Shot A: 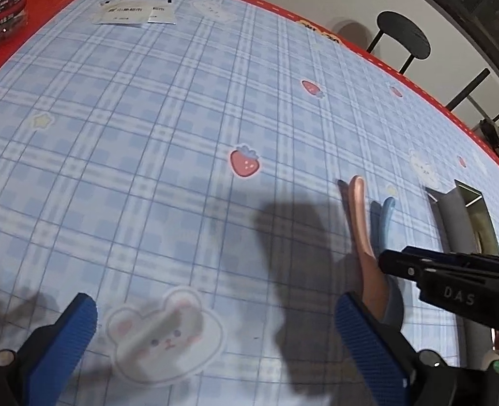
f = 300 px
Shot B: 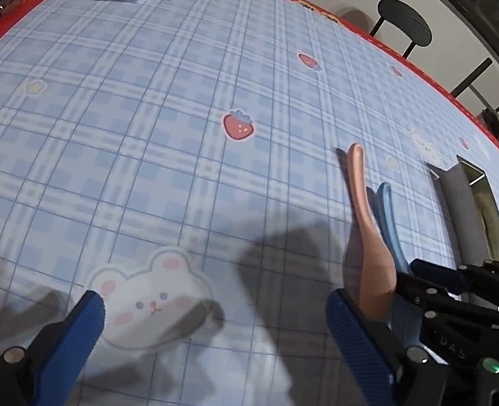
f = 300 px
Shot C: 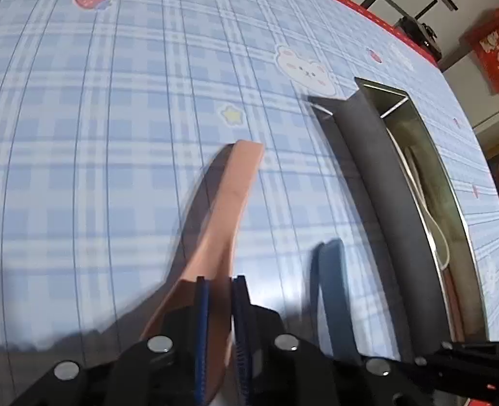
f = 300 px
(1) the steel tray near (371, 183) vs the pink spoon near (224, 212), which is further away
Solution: the steel tray
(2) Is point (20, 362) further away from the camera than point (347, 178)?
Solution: no
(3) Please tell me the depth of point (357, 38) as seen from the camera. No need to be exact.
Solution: ~0.35 m
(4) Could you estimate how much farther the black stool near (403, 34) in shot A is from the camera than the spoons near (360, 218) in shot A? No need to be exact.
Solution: ~0.65 m
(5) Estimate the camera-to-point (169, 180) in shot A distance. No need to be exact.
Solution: ~0.20 m
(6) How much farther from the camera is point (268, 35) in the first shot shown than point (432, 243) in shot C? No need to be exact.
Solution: 0.18 m
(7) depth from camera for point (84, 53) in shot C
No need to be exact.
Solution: ~0.15 m
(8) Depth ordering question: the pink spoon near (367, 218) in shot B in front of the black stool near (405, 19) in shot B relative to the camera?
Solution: yes
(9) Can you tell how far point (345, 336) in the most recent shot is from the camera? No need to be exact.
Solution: ~0.15 m
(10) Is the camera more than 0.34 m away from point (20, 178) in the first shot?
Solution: no
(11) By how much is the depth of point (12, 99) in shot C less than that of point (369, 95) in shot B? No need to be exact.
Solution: 0.22 m
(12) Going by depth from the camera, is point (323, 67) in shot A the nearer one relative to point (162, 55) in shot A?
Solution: no
